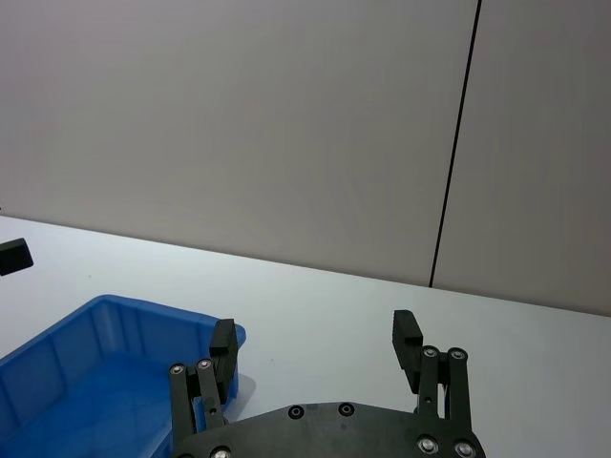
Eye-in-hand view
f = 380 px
Q1. At what distance from the camera does pixel x=17, y=267 appear? Give it in centimeters. Leave out the unit.
A1. 23.3

Q2. delta depth pixel x=368, y=193 vs pixel x=489, y=408? Give it in centimeters. Leave out the unit.
A2. 18.6

Q3. What's the z-distance of pixel x=563, y=277 from the camera? Give it in centimeters. Leave out the unit.
A3. 51.8

Q4. Please determine whether pixel x=183, y=197 is closer to the camera than pixel x=585, y=204. Reply YES or NO.
A4. NO

